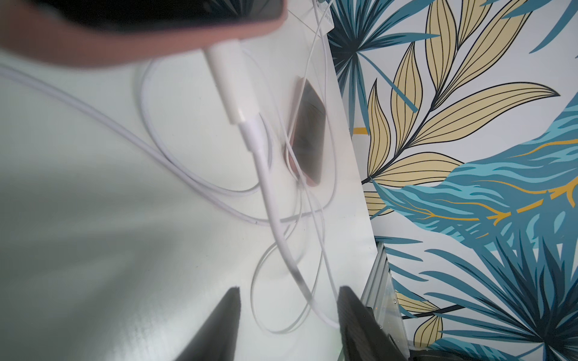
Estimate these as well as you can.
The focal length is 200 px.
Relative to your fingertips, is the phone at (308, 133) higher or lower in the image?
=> higher
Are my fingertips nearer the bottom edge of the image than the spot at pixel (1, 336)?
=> no
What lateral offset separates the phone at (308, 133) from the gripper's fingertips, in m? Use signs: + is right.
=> 0.030
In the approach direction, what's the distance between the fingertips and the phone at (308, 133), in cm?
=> 23.6
